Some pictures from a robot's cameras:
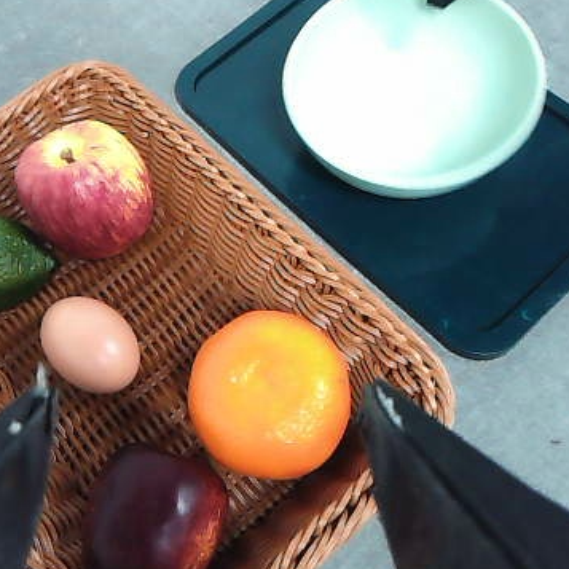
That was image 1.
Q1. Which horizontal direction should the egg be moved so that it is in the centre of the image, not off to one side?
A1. right

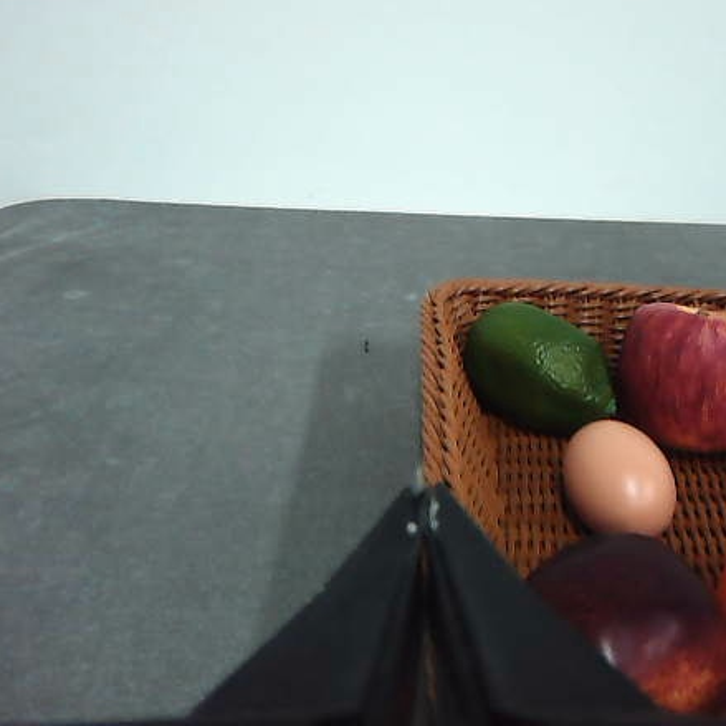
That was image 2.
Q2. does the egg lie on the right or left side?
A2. right

